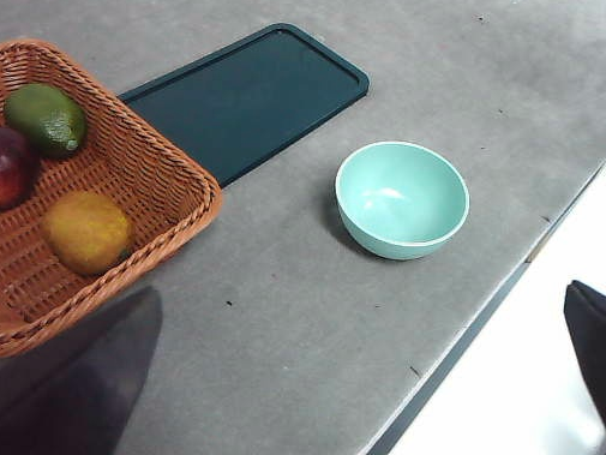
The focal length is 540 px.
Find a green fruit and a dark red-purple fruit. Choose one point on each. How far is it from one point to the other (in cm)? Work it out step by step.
Green fruit: pixel (46, 117), depth ≈ 47.1 cm
Dark red-purple fruit: pixel (0, 168), depth ≈ 43.2 cm
Offset in the image plane ≈ 4.6 cm
Depth offset = 47.1 - 43.2 = 3.9 cm
Straight-line distance = sqrt(offset in the image plane^2 + depth offset^2) = sqrt(4.6^2 + 3.9^2) = 6.0 cm
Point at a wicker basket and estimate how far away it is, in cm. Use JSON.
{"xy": [165, 185], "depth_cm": 46.9}
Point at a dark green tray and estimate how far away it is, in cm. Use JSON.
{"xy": [247, 97], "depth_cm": 60.7}
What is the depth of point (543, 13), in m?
0.826
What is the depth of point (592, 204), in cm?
57.4
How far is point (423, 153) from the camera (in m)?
0.521
